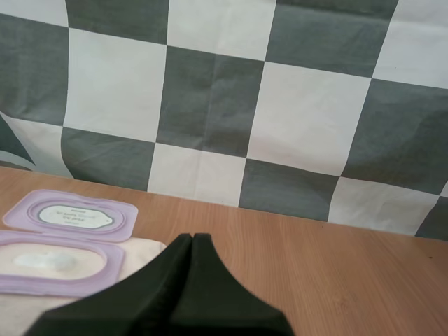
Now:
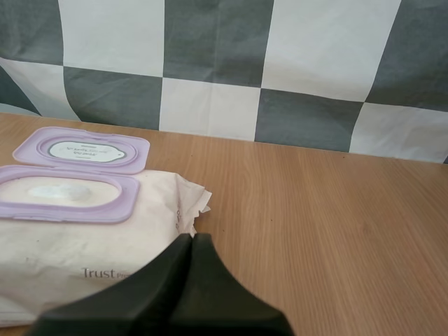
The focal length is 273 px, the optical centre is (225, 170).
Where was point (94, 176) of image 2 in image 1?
[81, 244]
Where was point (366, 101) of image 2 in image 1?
[341, 175]
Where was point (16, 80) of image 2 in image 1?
[14, 136]
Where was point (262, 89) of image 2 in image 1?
[247, 159]
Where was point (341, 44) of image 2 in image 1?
[318, 126]
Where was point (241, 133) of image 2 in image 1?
[226, 198]
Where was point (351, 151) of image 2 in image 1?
[330, 221]
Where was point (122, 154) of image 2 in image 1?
[110, 220]
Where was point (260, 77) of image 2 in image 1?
[246, 148]
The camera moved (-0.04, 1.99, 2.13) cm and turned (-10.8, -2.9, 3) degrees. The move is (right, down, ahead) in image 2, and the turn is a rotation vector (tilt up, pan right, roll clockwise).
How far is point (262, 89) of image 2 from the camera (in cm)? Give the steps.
Match in image 1: (247, 159)
Lens distortion: small
With the camera's turn undone = (247, 159) rotated by (10.8, 2.9, -3) degrees = (260, 105)
Parallax in y = 105 - 89 = 16 px
Pixels from centre = 105 - 170 = -65 px
Depth = (focal length × move down - pixels from centre × move ahead) / parallax = (273 × 1.99 - (-65) × 2.13) / 16 = (543.27 - (-138.45)) / 16 = 681.72 / 16 = 42.6 cm
